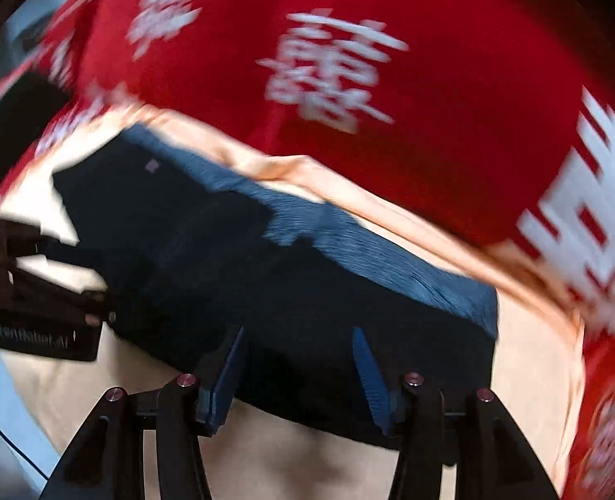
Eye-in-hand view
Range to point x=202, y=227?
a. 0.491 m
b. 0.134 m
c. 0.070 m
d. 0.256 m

d

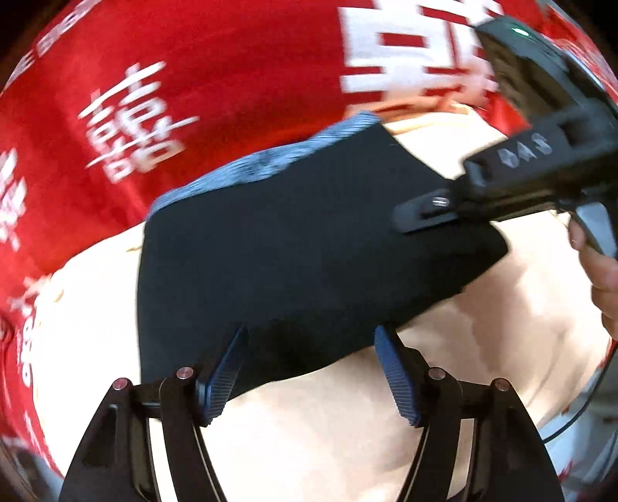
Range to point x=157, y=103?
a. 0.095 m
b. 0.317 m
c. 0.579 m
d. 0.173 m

d

